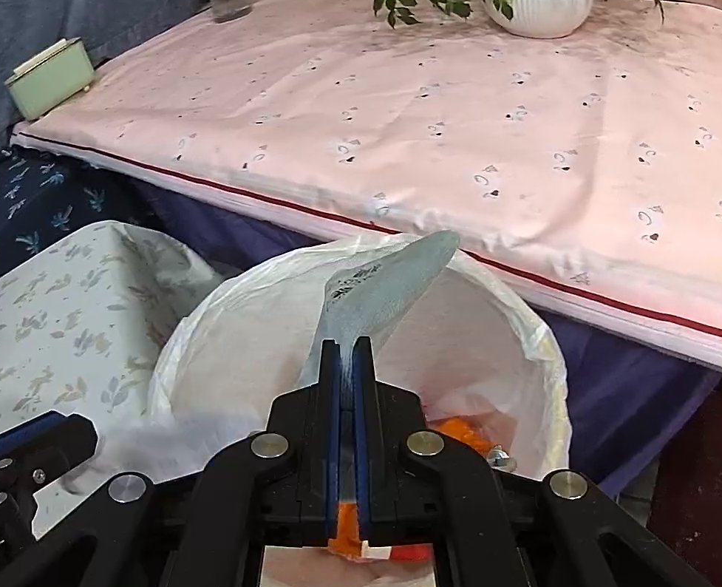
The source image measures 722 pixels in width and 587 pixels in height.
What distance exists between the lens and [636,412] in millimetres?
546

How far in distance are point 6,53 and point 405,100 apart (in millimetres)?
937

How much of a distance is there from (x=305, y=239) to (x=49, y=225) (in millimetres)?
593

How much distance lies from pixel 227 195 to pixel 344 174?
0.397 ft

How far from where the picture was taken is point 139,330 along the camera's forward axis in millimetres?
346

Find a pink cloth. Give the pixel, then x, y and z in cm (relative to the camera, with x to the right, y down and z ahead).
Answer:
(493, 130), at (11.6, -13.9, 36.8)

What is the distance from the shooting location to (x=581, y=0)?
442mm

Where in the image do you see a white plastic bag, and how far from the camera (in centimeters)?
[522, 330], 26.0 centimeters

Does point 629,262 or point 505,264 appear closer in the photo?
point 629,262

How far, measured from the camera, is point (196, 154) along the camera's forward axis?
42.1cm

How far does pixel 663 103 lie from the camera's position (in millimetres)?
356

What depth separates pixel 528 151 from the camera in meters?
0.340

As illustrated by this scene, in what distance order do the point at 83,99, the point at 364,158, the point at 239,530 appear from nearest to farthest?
the point at 239,530 → the point at 364,158 → the point at 83,99

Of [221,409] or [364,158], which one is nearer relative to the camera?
[221,409]

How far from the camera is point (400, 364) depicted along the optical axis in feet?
1.373

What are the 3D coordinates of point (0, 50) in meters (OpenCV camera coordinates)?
(-0.806, -0.512, 0.671)

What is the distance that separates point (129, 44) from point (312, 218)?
972 mm

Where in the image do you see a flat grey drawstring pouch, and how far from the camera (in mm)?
(382, 293), 141 mm

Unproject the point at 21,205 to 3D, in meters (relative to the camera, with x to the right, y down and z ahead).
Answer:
(-0.595, -0.137, 0.630)

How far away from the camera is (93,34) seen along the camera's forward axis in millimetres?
839
